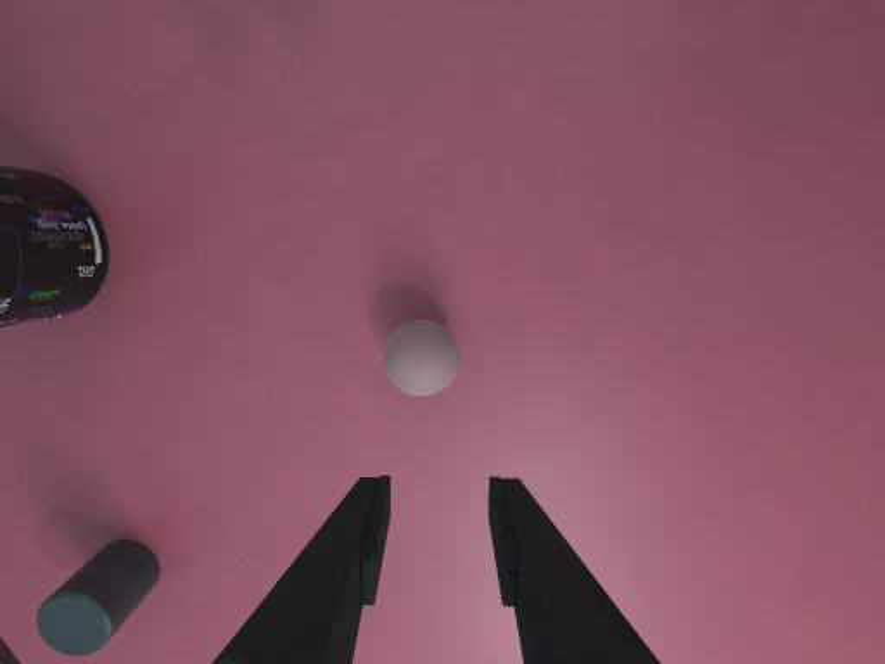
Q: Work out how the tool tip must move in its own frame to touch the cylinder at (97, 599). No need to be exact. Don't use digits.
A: fifteen centimetres left / eleven centimetres down / ten centimetres forward
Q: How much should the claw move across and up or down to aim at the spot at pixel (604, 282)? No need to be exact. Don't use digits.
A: eight centimetres right / two centimetres up
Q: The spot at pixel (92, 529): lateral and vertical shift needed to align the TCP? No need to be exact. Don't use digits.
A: eighteen centimetres left / ten centimetres down
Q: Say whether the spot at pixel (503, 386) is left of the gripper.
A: no
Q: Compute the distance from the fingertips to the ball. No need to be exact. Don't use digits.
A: eleven centimetres
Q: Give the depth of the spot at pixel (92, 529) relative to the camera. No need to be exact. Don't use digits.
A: twenty-five centimetres
